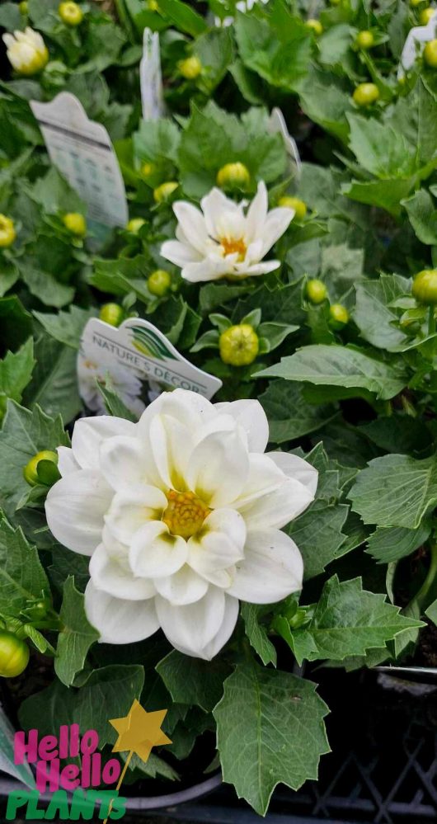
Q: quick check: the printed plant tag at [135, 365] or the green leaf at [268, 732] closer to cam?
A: green leaf
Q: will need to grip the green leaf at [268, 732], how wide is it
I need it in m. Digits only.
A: 0.054
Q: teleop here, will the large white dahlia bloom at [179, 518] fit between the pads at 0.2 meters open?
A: Yes
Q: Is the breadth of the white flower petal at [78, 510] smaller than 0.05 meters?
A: Yes
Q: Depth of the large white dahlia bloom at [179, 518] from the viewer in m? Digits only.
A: 0.404
